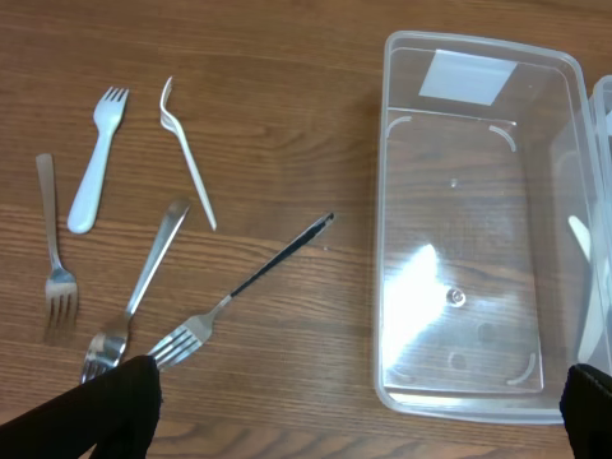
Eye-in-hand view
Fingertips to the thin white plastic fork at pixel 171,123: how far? Approx. 39.4cm
